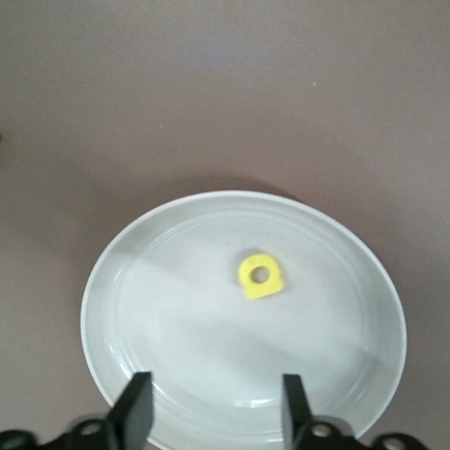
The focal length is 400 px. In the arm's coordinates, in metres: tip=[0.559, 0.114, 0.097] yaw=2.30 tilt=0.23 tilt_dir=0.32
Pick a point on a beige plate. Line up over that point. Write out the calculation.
Beige plate: at (171, 341)
Spot straight below the gripper: (240, 295)
Error right in the image ≈ -0.048 m
Error up in the image ≈ -0.036 m
Image right, in the arm's axes = (cos(yaw), sin(yaw)) = (cos(2.30), sin(2.30)) = (-0.666, 0.746)
Image up, in the arm's axes = (-sin(yaw), cos(yaw)) = (-0.746, -0.666)
Move = error right × image right + error up × image up = -0.048 × (-0.666, 0.746) + (-0.036) × (-0.746, -0.666) = (0.059, -0.012) m
Target = tip + move = (0.559, 0.114) + (0.059, -0.012) = (0.618, 0.102) m
Length of the move = √(0.059² + (-0.012)²) = 0.060 m
Lined up to begin with (within 0.02 m)? 0.060 ≥ 0.02, so no
